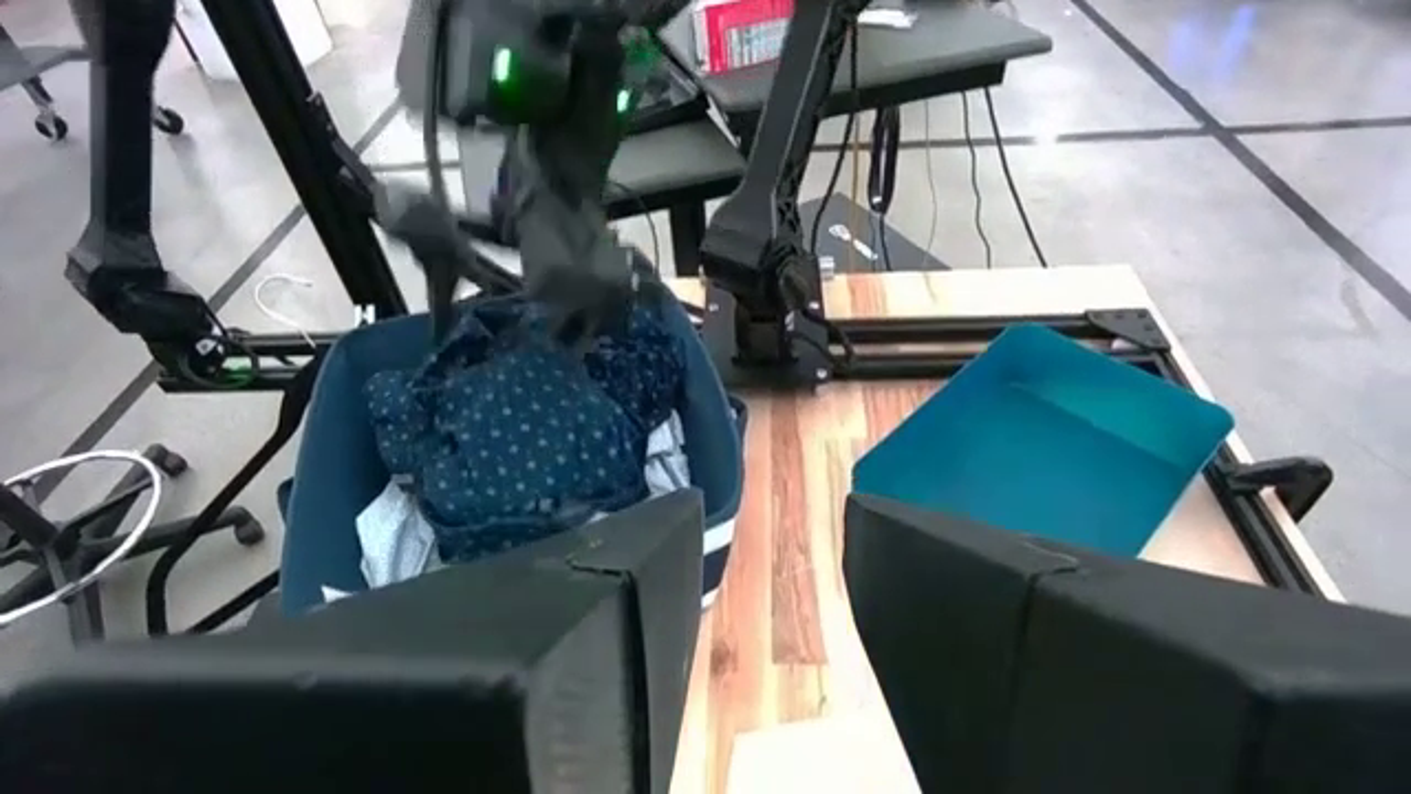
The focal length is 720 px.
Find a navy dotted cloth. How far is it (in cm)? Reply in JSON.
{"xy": [512, 426], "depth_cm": 45.4}
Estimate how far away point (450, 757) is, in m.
0.038
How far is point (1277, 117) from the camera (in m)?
2.952
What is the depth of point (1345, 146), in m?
2.747
